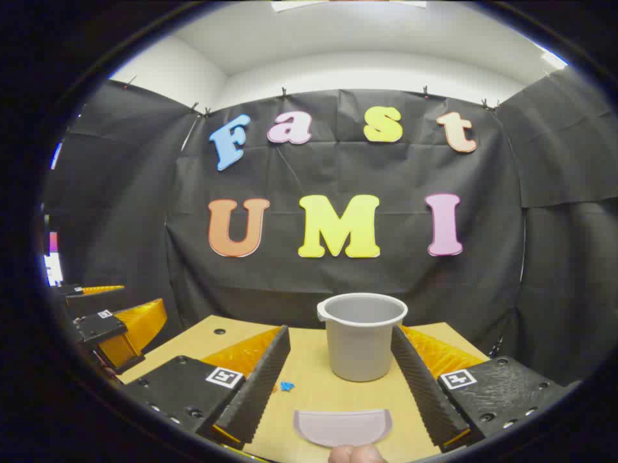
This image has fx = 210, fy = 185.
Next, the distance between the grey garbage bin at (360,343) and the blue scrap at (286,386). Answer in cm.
26.1
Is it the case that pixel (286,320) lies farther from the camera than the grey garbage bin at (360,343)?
yes
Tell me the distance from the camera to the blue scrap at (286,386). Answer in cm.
41.1
